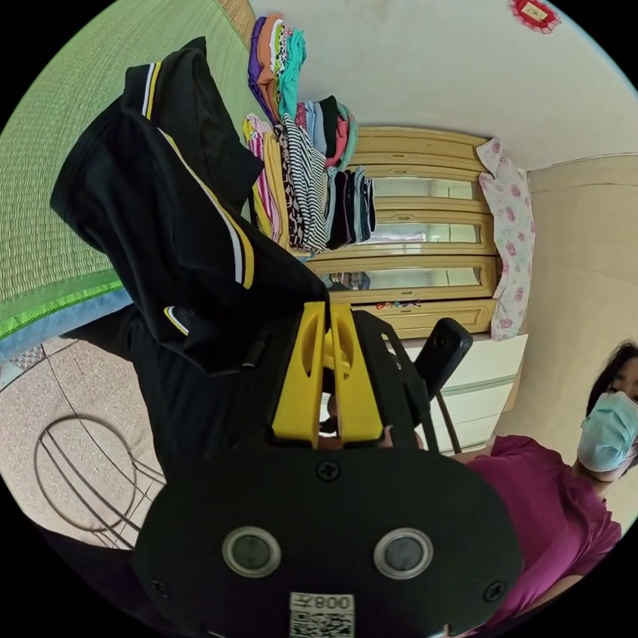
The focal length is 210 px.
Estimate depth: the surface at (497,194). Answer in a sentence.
The surface at (497,194) lies at roughly 4.5 ft from the camera.
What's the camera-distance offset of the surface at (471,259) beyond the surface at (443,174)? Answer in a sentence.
The surface at (471,259) is more remote from the camera than the surface at (443,174) by 0.8 ft.
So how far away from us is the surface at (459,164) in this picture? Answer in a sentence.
The z-distance from the camera to the surface at (459,164) is 4.7 ft.
